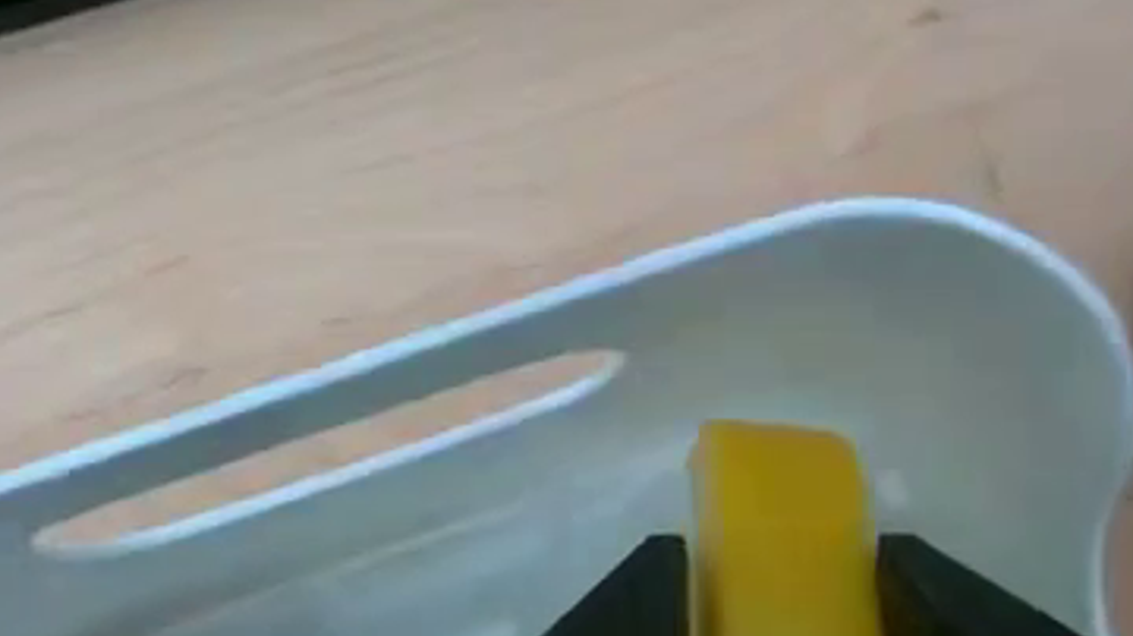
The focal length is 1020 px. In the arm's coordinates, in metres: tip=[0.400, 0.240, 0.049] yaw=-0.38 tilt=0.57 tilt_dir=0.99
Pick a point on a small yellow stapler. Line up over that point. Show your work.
Small yellow stapler: at (785, 587)
Spot straight below the gripper: (776, 569)
Error right in the image ≈ -0.001 m
Error up in the image ≈ -0.002 m
Image right, in the arm's axes = (cos(yaw), sin(yaw)) = (cos(-0.38), sin(-0.38)) = (0.929, -0.371)
Image up, in the arm's axes = (-sin(yaw), cos(yaw)) = (0.371, 0.929)
Move = error right · image right + error up · image up = -0.001 · (0.929, -0.371) + (-0.002) · (0.371, 0.929) = (-0.002, -0.001) m
Target = tip + move = (0.400, 0.240) + (-0.002, -0.001) = (0.398, 0.239) m
Length of the move = √((-0.002)² + (-0.001)²) = 0.002 m
Lined up before moving (within 0.02 m)? 0.002 < 0.02, so yes
